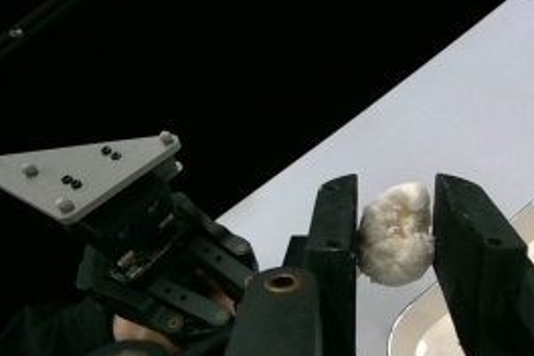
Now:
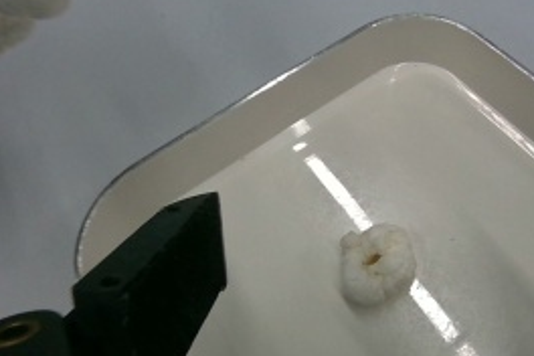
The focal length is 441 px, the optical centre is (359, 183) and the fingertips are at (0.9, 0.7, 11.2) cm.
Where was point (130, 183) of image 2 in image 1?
[411, 311]
